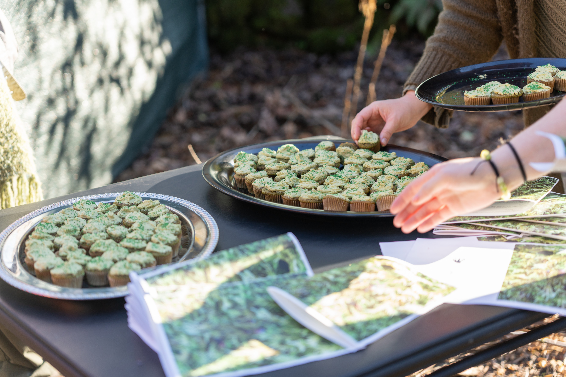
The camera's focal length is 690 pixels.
the black cord bracelet at pixel [518, 161] camera range: 86 cm
which farther the spot at pixel [464, 242] vs the spot at pixel [269, 288]: The spot at pixel [464, 242]
the black serving tray at pixel [226, 183] depth value: 121 cm
camera-to-spot at pixel [100, 273] distance: 90 cm
